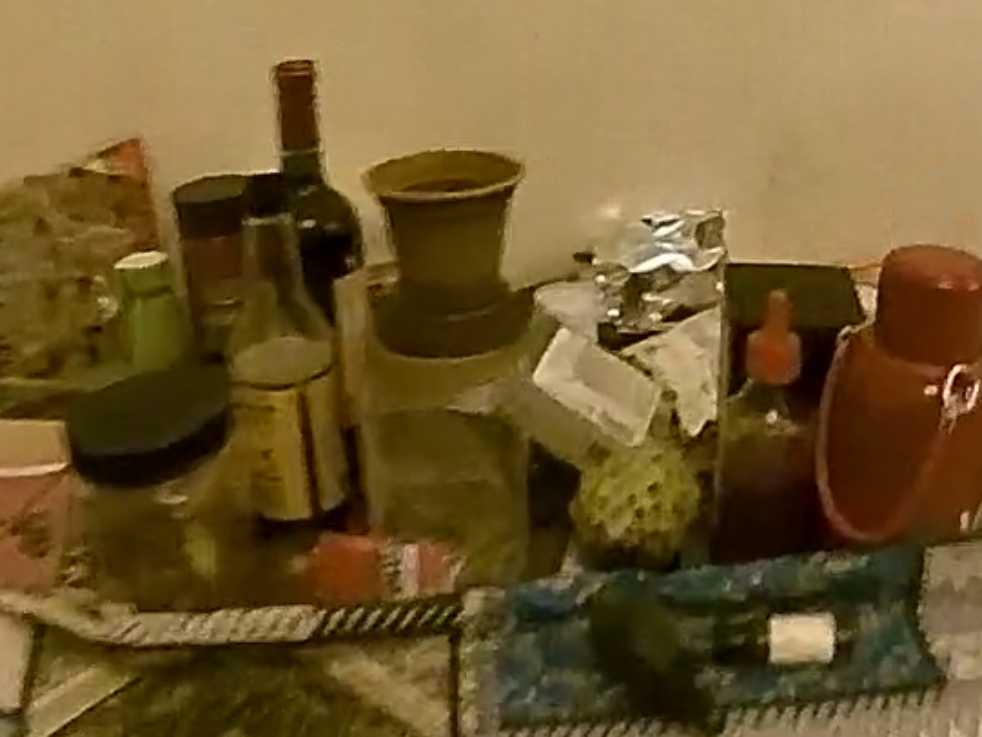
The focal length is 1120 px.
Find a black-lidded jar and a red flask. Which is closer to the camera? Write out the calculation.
Black-lidded jar: pixel (147, 478), depth: about 51.2 cm
Red flask: pixel (910, 405), depth: about 57.3 cm
Compare the depths: 51.2 < 57.3
Answer: black-lidded jar
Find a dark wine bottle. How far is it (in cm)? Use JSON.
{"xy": [311, 178], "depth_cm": 65.4}
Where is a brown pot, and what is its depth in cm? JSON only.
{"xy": [447, 242], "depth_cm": 56.0}
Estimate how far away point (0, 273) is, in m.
0.771
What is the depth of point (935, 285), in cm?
55.2
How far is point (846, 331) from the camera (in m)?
0.621
